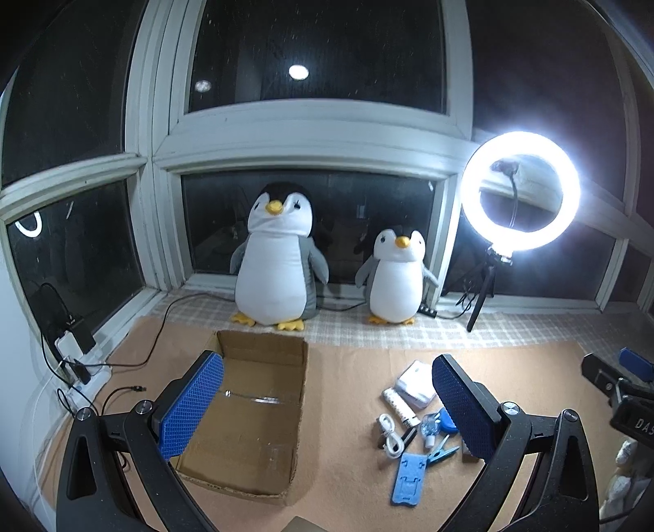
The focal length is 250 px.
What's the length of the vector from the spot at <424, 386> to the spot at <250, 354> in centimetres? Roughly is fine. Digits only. 31
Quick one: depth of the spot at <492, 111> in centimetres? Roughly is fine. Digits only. 39
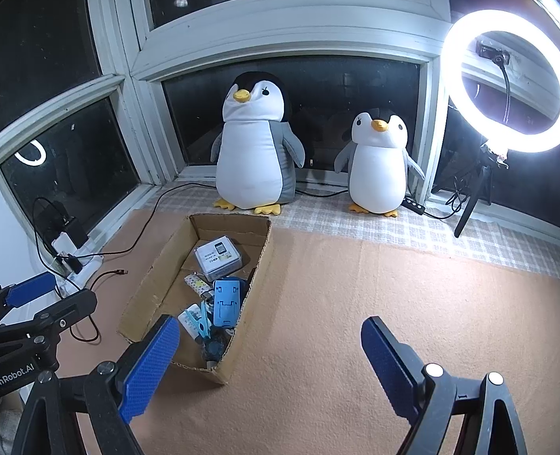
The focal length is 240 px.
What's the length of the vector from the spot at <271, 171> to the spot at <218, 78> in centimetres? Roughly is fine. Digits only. 29
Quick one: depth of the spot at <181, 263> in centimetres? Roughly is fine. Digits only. 42
